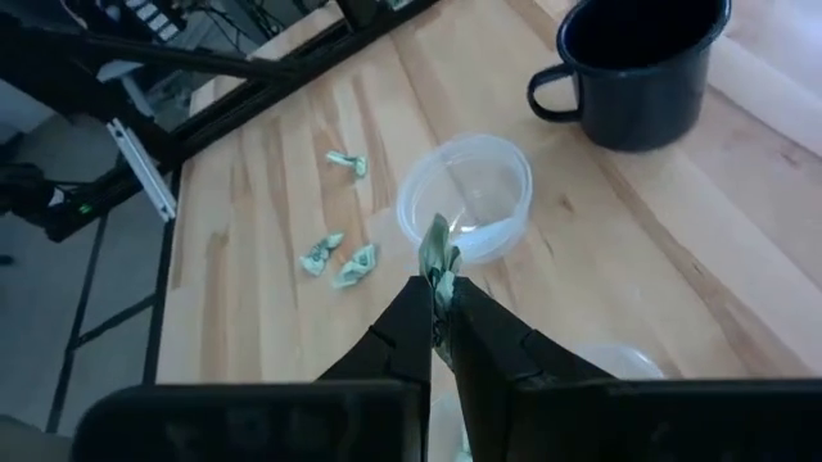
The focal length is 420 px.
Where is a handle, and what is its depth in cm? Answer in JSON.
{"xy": [560, 71], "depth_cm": 31.0}
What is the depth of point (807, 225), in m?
0.255
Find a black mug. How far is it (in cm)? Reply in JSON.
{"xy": [632, 42], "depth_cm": 32.3}
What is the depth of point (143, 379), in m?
0.453
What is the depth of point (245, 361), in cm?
40.1
